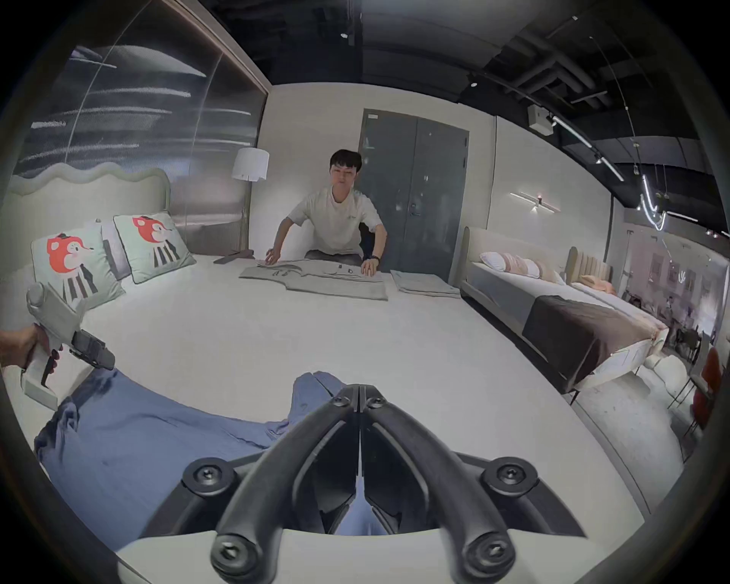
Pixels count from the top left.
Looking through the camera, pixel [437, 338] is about 557 mm away.
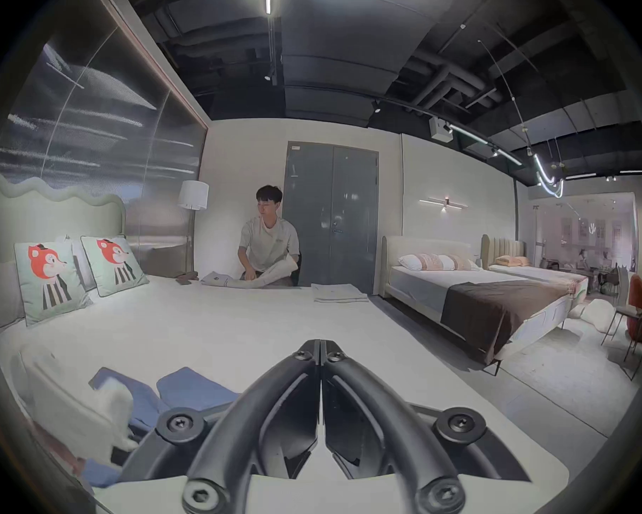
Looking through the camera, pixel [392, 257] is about 2785 mm away.
